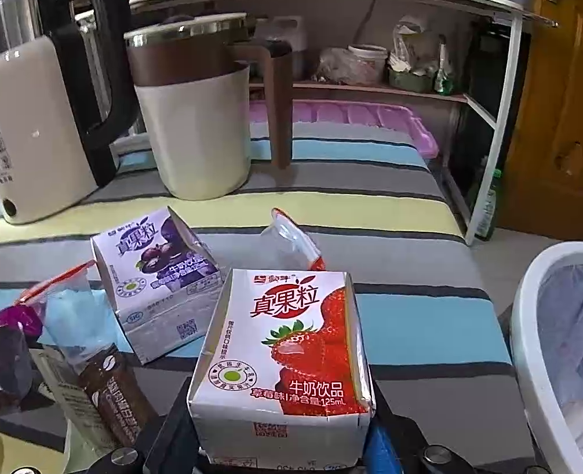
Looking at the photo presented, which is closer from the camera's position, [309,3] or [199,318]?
[199,318]

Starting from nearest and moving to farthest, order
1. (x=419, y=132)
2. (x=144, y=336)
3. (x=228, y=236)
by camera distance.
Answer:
(x=144, y=336)
(x=228, y=236)
(x=419, y=132)

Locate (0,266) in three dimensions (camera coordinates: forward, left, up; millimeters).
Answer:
(220, 237, -12)

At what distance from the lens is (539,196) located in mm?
975

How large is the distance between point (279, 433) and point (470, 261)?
17.6cm

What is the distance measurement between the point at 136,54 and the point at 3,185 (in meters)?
0.175

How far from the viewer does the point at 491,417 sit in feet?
0.413

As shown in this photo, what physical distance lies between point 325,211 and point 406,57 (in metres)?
0.935

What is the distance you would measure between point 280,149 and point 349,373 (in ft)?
0.576

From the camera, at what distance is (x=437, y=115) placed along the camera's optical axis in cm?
116.8

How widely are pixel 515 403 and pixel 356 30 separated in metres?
1.242

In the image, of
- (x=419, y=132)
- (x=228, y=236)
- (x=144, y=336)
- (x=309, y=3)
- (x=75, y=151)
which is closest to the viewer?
(x=144, y=336)

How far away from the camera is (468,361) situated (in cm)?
15.0

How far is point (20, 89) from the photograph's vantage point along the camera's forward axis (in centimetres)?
20.7

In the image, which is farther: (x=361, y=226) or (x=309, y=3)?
(x=309, y=3)

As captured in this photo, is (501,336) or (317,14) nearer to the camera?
(501,336)

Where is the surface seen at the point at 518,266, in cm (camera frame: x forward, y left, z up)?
(94.9, -70.9, -6.1)

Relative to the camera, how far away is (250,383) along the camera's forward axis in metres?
0.093

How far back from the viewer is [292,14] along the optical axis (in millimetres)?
1029

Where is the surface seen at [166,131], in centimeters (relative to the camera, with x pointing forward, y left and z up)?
(23.1, 8.6, 7.6)

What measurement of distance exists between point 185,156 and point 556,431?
0.276 meters

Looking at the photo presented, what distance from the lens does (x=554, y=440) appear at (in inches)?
4.19

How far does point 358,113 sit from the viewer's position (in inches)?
38.90
